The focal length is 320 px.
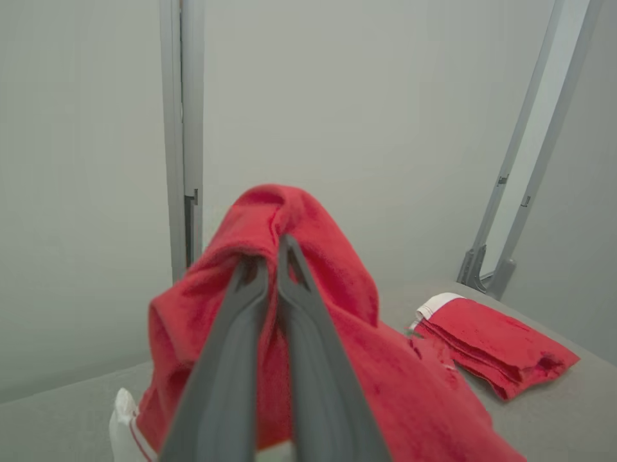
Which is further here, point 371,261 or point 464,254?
point 464,254

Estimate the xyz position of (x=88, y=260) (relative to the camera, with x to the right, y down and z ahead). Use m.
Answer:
(-0.395, 0.053, 0.529)

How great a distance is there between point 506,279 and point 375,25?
3.131 ft

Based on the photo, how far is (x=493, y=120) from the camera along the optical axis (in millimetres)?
1024

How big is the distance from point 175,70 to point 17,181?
304 millimetres

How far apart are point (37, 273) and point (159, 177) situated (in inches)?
10.42

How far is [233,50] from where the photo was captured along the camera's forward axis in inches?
21.11

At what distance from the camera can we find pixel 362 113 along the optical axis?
0.742 metres

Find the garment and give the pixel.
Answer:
[354,299]

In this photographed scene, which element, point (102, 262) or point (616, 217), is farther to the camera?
point (616, 217)

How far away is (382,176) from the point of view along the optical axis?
85.8cm

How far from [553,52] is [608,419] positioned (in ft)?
3.369

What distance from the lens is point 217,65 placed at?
0.532 meters

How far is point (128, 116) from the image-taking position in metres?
0.482

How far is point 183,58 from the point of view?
0.503m

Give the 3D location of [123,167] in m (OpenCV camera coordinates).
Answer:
(-0.316, -0.110, 0.507)

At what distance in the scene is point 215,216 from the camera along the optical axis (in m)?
0.633

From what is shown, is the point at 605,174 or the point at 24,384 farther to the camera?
the point at 605,174
